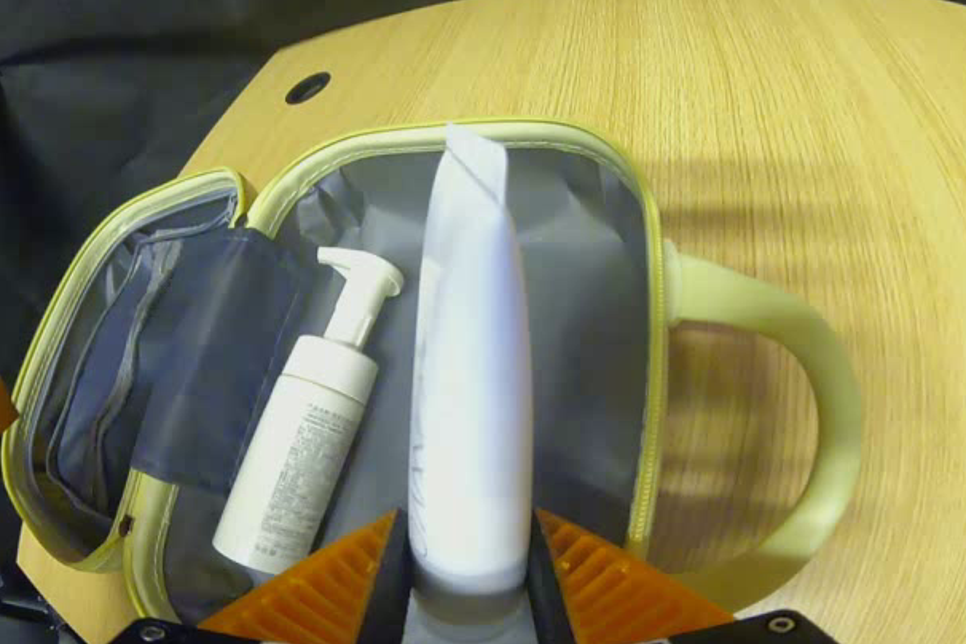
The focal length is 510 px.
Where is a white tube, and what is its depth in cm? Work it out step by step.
Location: (471, 378)
Edges: (413, 374), (530, 374)
Size in the image = 530 − 413 = 117 px
Actual size ≈ 2.7 cm
Distance from the camera = focal length × actual size / size in the image = 510 × 2.7 / 117 = 11.8 cm
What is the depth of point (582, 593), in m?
0.093
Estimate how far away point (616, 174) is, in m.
0.191
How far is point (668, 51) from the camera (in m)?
0.304
